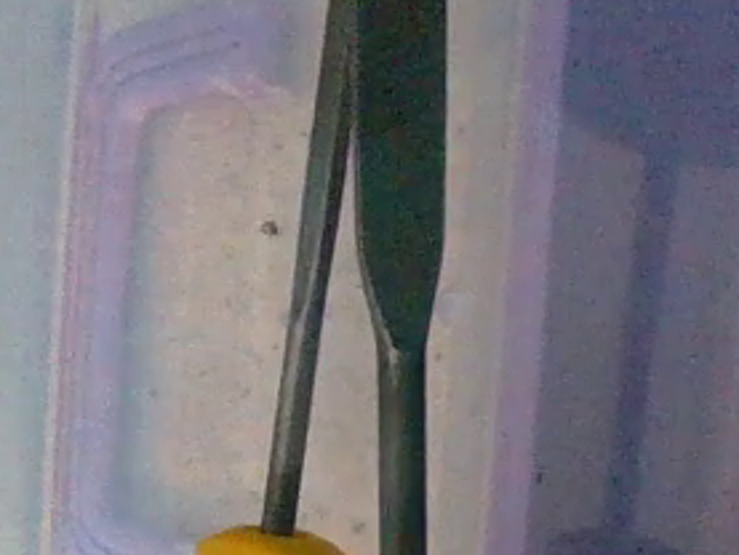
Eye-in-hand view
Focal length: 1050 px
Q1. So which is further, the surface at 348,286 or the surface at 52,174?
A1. the surface at 52,174

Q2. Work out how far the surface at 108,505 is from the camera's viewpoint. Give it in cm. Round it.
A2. 24 cm

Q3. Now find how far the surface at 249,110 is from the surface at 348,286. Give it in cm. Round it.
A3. 5 cm

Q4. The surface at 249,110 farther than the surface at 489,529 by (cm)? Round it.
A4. 4 cm

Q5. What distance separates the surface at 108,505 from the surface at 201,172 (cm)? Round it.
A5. 8 cm

